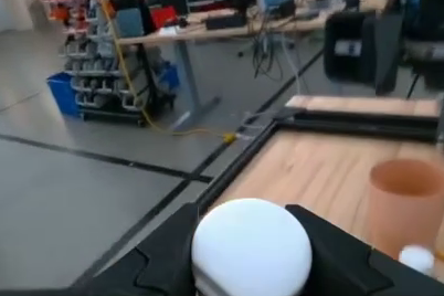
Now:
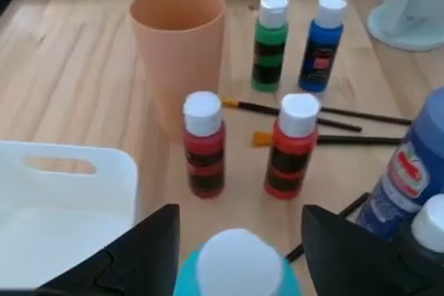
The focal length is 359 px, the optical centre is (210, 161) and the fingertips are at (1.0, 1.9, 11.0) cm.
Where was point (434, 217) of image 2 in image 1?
out of view
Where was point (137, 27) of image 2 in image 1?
[371, 187]
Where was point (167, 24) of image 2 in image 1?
[396, 189]
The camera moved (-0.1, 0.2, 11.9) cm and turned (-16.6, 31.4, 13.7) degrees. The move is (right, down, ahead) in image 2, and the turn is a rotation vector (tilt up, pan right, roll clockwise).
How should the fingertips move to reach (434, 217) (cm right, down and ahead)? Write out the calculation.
Same point in image 1: out of view, so can't triangulate
Estimated depth ~ 19.5 cm
Right of the camera = (x - centre x) * depth / focal length = (434 - 210) * 19.5 / 359 = 12.2 cm
Down from the camera = (y - centre y) * depth / focal length = (217 - 161) * 19.5 / 359 = 3.0 cm
Offset = (right, down, depth) - fingertips = (12.2, 3.0, 19.5) - (1.0, 1.9, 11.0) = (11.2, 1.1, 8.5) cm
Is that point where the fingertips would close? no
